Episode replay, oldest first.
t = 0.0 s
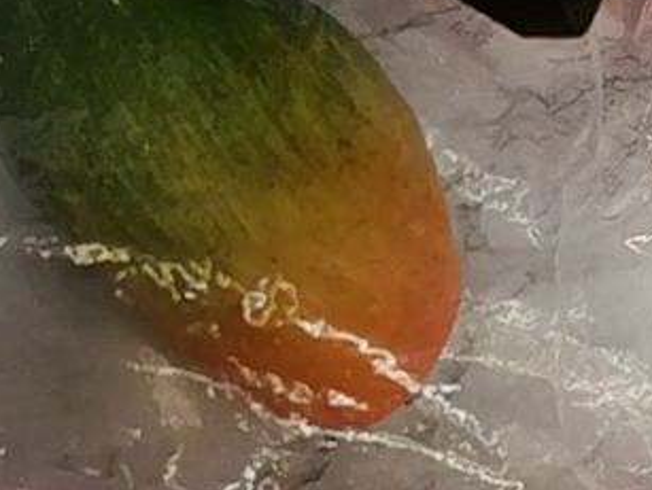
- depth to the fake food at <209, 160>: 10 cm.
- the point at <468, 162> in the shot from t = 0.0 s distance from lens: 17 cm.
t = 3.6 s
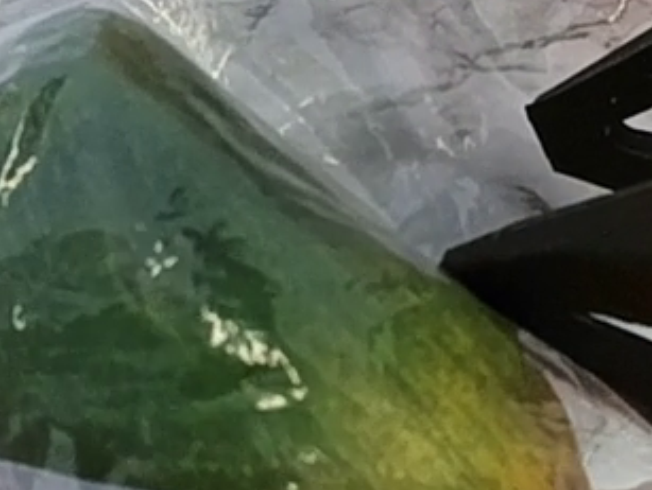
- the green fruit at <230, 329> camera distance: 7 cm.
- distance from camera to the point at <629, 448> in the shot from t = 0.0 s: 17 cm.
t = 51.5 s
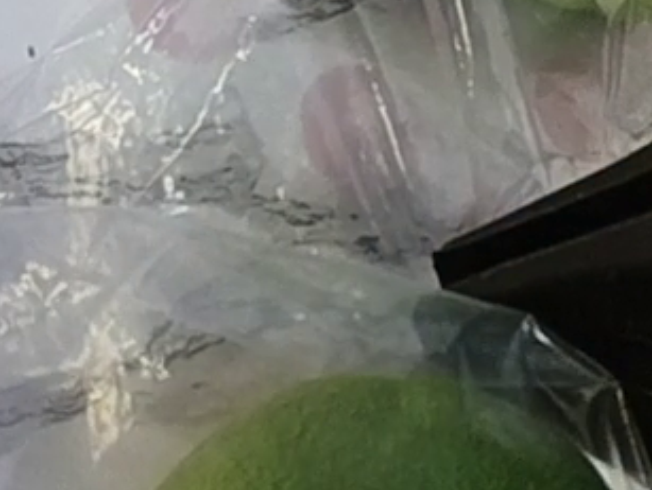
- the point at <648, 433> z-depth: 9 cm.
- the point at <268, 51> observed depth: 13 cm.
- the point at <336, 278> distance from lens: 13 cm.
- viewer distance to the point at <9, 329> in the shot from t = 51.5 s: 10 cm.
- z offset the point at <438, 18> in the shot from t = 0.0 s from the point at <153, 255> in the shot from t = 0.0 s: 7 cm.
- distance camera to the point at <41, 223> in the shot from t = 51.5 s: 11 cm.
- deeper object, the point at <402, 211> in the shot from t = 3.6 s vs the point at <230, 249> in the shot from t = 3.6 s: The point at <402, 211> in the shot from t = 3.6 s.
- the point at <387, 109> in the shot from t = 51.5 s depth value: 14 cm.
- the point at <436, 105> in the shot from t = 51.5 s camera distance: 14 cm.
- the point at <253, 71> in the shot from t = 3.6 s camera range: 13 cm.
